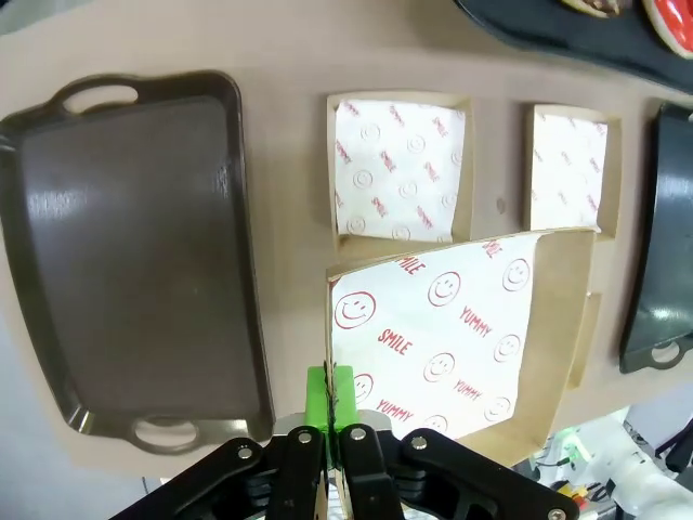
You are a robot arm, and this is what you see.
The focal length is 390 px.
Relative to the camera, pixel (77,54) sits at a depth of 287 millimetres.
Seen from the camera, pixel (248,460) lies at a depth of 90 millimetres.
The camera sees pixel (672,219) at a depth of 414 millimetres.
The camera sees pixel (434,107) at a depth of 346 millimetres.
From the lens, pixel (489,229) is about 393 millimetres away.
The depth at pixel (44,209) is 326 millimetres.
